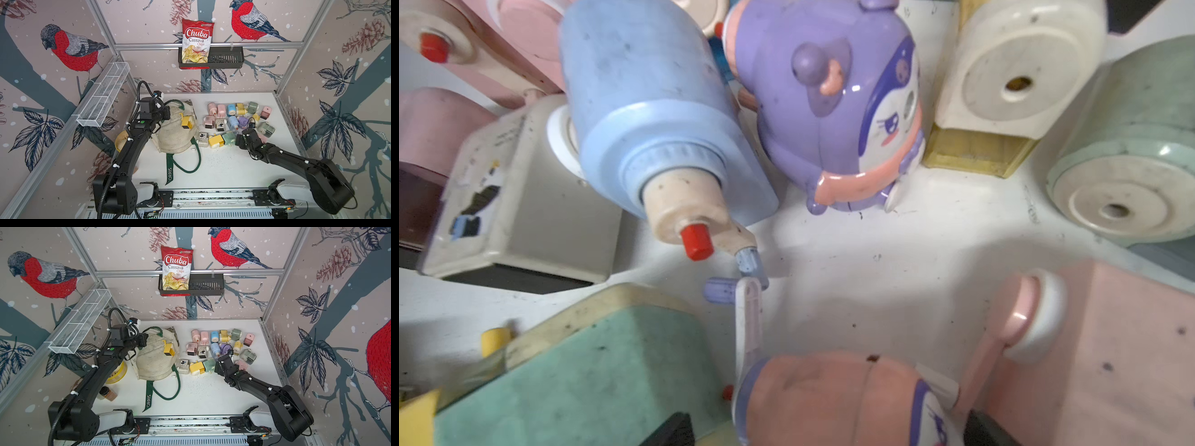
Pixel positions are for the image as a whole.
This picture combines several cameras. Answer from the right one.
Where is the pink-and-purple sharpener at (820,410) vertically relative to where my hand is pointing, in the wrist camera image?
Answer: 10 mm up
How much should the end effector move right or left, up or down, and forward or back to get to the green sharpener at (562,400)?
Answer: 88 mm to the left; 4 mm up; 6 mm forward
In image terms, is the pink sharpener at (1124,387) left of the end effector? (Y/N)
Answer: N
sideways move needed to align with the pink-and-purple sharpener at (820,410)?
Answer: 3 mm to the left
